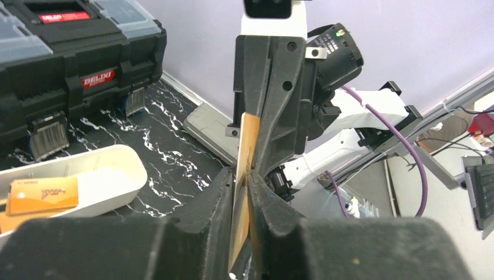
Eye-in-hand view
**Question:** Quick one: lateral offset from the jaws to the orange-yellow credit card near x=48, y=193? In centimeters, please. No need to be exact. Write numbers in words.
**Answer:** left: thirty-one centimetres

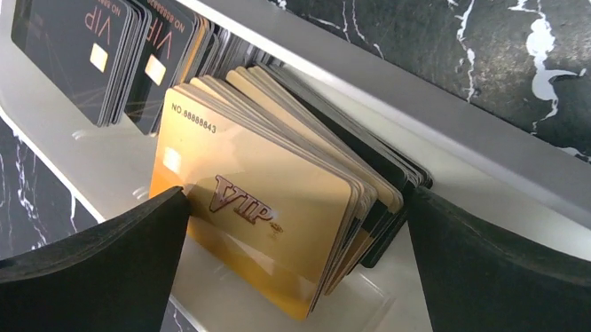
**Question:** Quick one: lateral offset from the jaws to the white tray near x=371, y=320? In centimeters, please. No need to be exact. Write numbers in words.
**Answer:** right: four centimetres

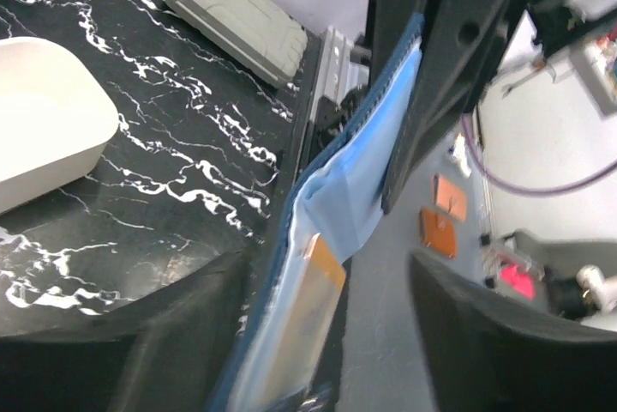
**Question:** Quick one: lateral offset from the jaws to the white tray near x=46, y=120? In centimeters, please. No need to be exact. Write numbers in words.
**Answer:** left: twenty-eight centimetres

